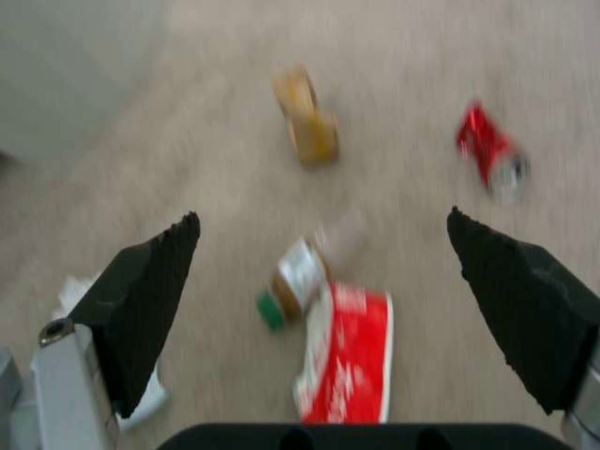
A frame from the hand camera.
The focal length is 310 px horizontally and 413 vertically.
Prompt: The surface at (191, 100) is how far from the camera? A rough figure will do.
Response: 76 cm

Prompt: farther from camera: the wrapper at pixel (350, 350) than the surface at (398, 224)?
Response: nope

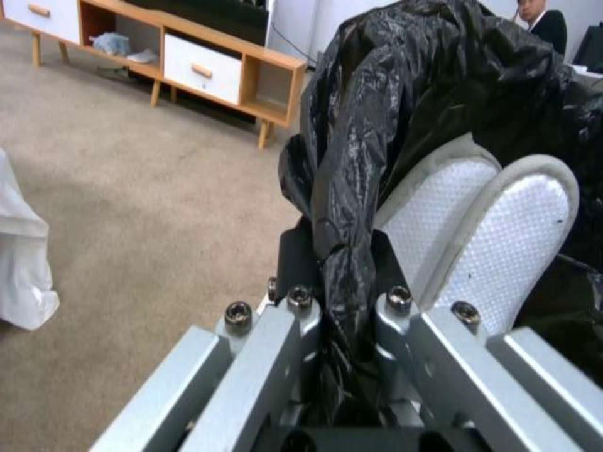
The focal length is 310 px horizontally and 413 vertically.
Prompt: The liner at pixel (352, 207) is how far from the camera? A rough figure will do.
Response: 10 cm

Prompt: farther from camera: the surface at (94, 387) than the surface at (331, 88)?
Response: yep

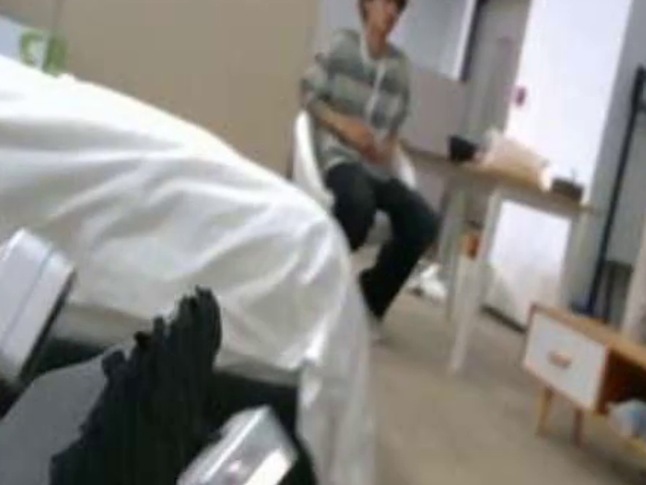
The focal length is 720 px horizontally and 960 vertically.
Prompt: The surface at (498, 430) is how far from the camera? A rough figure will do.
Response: 259 cm

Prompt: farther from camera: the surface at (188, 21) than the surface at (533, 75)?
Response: nope

